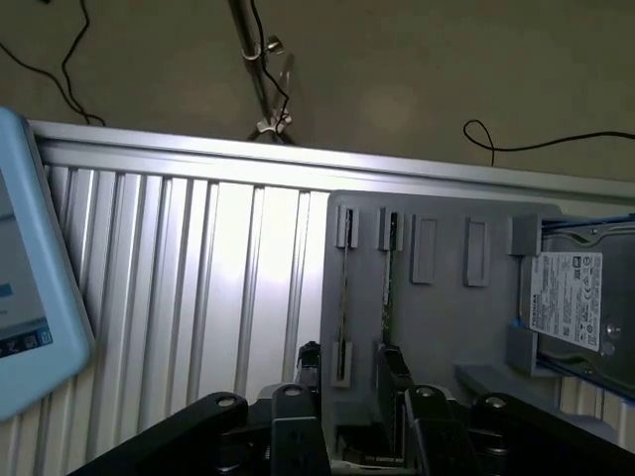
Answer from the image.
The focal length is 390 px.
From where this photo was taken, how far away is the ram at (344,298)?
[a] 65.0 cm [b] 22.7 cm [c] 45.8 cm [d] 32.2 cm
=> d
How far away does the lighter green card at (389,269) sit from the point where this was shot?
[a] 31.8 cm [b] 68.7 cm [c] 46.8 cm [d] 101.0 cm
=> a
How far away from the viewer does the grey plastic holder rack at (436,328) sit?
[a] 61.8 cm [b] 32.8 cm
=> b
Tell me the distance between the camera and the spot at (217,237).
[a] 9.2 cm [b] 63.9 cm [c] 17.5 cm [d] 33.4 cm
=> d
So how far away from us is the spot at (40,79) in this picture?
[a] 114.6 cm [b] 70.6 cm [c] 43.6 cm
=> a
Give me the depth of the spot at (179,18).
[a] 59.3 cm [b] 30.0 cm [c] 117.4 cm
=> c
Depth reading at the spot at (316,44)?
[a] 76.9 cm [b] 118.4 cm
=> b
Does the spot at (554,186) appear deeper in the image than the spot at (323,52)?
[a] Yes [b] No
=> b
